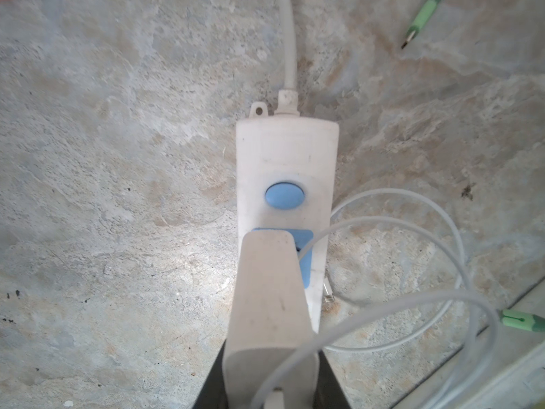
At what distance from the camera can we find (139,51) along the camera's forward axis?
13.4cm

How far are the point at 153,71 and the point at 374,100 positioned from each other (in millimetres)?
127

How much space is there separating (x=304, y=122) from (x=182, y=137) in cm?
7.7

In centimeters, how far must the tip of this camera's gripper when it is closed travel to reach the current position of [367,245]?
9.8

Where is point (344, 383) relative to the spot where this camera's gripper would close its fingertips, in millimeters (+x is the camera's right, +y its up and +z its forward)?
(61, -83, 91)

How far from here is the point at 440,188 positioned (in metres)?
0.147

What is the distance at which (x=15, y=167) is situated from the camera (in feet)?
0.485

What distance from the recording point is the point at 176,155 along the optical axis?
0.476ft

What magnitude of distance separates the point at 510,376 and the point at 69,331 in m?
0.318

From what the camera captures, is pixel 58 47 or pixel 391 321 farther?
pixel 391 321

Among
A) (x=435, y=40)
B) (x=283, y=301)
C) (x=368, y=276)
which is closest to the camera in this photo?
(x=283, y=301)

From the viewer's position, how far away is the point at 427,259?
0.517 ft

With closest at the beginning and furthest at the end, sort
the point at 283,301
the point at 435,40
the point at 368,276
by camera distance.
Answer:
the point at 283,301, the point at 435,40, the point at 368,276

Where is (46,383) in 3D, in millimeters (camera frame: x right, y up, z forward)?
(-194, -144, 187)

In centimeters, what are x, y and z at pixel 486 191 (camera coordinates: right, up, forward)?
(13.7, 0.7, 14.7)

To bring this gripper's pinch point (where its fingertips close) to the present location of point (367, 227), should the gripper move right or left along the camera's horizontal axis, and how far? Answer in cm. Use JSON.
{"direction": "right", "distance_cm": 6.5}

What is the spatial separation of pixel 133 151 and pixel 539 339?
0.282m

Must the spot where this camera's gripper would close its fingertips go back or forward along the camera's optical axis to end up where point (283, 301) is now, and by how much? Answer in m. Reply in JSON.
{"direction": "back", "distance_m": 0.019}

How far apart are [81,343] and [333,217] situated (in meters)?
0.217

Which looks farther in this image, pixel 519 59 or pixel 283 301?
pixel 519 59

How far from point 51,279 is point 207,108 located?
0.163 meters

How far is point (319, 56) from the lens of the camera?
0.133m

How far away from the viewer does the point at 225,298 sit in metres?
0.166

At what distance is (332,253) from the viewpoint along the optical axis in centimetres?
15.8

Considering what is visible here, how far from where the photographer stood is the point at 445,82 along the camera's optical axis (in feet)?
0.442

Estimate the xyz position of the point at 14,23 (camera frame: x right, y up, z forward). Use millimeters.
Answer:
(-139, 92, 132)
